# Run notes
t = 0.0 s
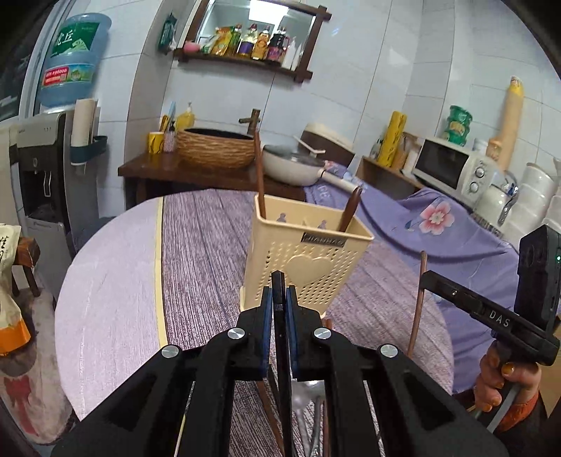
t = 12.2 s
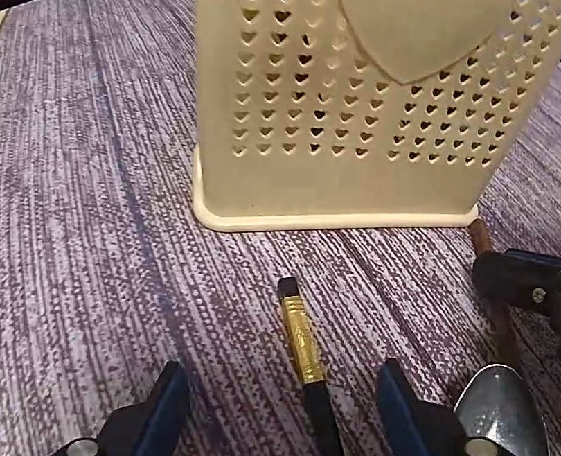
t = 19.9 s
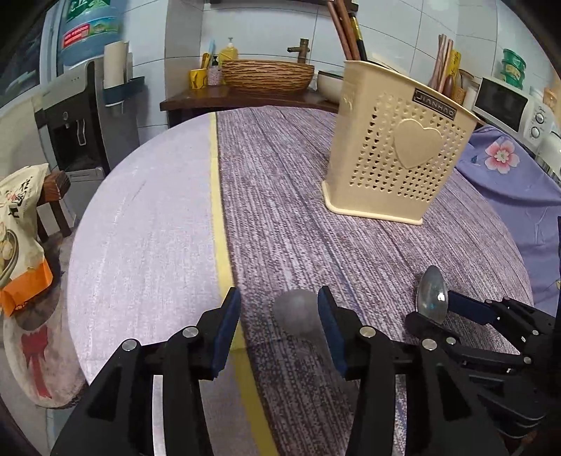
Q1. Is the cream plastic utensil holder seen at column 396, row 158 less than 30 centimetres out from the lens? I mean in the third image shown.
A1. yes

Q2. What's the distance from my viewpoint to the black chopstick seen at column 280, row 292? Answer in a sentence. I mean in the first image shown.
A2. Relative to the camera, the black chopstick seen at column 280, row 292 sits at a depth of 11.5 centimetres.

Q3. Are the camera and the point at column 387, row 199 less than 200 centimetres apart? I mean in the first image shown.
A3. yes

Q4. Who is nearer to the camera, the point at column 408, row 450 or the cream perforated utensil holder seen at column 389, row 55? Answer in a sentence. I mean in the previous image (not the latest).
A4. Between the point at column 408, row 450 and the cream perforated utensil holder seen at column 389, row 55, the one that comes first in depth is the point at column 408, row 450.

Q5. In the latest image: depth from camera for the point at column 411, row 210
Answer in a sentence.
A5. The image puts the point at column 411, row 210 at a depth of 21.7 centimetres.

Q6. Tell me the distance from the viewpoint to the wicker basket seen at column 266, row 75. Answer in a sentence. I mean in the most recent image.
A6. From where the picture was taken, the wicker basket seen at column 266, row 75 is about 59.7 centimetres away.

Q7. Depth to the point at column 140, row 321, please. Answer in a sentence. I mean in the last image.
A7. The image puts the point at column 140, row 321 at a depth of 12.1 centimetres.

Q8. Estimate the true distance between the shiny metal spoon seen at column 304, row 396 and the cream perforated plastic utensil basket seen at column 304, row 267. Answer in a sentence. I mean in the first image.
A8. The distance from the shiny metal spoon seen at column 304, row 396 to the cream perforated plastic utensil basket seen at column 304, row 267 is 15.9 centimetres.

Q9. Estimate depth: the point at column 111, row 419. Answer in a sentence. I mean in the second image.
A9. From where the picture was taken, the point at column 111, row 419 is about 8.4 centimetres away.

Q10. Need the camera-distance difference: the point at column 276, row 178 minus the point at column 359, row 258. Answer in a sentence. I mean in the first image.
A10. The point at column 276, row 178 is farther from the camera than the point at column 359, row 258 by 62.2 centimetres.

